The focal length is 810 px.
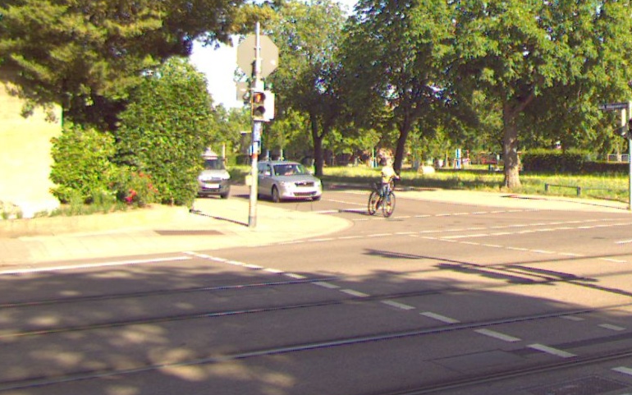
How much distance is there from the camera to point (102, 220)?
16281 mm

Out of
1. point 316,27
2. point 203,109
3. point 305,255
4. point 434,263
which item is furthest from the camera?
point 316,27

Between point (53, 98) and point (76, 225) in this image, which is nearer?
point (76, 225)

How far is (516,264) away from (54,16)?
999 cm

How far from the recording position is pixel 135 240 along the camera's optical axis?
14484 millimetres

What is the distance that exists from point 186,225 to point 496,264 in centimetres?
790

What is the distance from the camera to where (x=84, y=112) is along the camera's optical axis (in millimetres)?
18977

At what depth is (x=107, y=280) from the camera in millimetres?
9354

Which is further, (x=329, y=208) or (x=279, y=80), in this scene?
(x=279, y=80)

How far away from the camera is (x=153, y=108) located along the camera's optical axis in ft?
59.9

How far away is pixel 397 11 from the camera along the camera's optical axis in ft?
111

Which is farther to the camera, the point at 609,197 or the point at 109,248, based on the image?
the point at 609,197

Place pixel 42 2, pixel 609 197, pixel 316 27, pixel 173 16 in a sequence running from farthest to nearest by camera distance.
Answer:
pixel 316 27 > pixel 609 197 > pixel 173 16 > pixel 42 2

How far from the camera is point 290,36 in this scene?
48.3 meters

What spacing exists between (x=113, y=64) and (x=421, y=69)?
20418 millimetres

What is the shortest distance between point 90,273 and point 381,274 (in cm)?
343

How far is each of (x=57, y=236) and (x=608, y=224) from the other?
10908 mm

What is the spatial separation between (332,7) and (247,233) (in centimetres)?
3646

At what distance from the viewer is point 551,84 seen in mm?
32894

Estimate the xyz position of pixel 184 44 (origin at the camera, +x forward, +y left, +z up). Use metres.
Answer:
(21.61, 3.35, 3.85)

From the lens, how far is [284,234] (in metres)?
16.0

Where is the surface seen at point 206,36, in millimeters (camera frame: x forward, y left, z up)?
(20276, 2622, 3805)

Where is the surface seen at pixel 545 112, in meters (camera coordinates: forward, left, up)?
(32.10, -9.42, 3.33)
